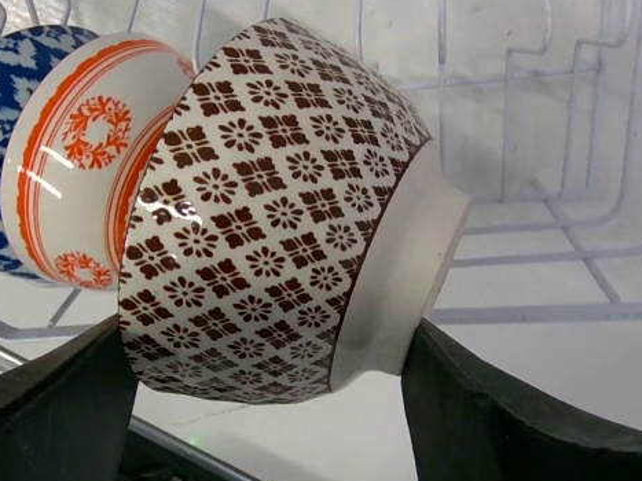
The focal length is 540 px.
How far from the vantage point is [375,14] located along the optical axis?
0.907 ft

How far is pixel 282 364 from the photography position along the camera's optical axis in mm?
123

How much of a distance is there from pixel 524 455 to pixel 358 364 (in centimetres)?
6.6

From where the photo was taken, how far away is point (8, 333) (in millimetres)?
235

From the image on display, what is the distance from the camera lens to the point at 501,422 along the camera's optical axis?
80mm

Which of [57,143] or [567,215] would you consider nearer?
[57,143]

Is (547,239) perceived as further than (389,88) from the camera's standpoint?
Yes

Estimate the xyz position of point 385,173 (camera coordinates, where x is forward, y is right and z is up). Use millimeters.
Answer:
(121, 14, 15)

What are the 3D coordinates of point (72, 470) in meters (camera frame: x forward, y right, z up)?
(0.098, -0.047, -0.044)

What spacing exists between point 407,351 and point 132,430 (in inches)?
13.05

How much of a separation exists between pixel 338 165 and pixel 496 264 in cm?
22.6

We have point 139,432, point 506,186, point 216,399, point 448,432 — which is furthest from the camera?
point 139,432

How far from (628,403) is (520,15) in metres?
0.25

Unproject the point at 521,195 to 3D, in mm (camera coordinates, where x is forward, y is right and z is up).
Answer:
(305, 110, 24)

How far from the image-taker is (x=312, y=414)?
1.238ft

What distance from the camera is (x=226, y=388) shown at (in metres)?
0.13

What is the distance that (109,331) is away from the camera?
122mm

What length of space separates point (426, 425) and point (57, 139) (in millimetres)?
150

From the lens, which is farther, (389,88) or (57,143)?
(57,143)

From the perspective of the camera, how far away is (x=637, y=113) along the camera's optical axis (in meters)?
0.28

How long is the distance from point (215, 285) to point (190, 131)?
0.03m

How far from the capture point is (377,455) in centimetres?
38.7

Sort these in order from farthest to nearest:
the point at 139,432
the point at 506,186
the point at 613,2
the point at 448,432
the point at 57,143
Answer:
the point at 139,432 → the point at 506,186 → the point at 613,2 → the point at 57,143 → the point at 448,432
